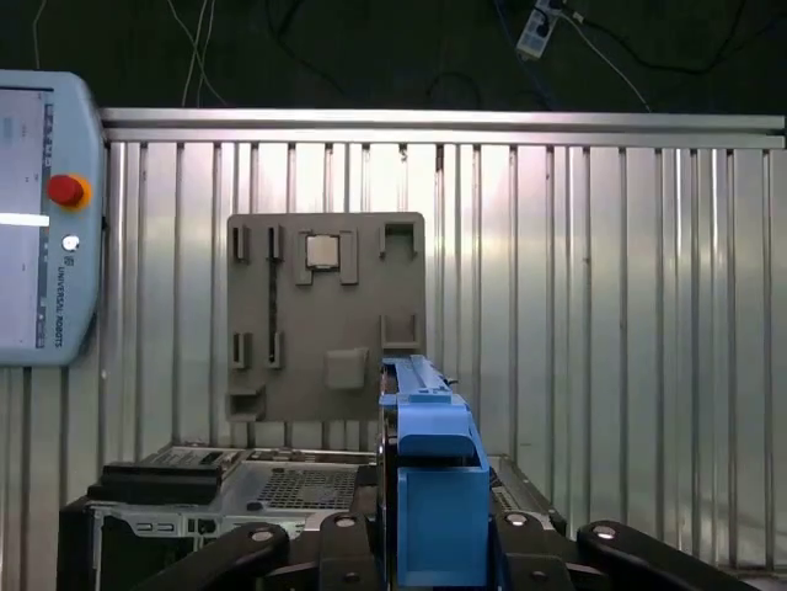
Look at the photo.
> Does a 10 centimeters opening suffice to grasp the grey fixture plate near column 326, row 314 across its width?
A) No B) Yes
A
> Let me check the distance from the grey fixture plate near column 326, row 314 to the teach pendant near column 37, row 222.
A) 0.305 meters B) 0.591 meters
A
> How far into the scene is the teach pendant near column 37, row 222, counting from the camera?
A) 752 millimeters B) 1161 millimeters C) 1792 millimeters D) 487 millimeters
D
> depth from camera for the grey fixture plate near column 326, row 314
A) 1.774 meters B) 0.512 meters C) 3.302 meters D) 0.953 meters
B
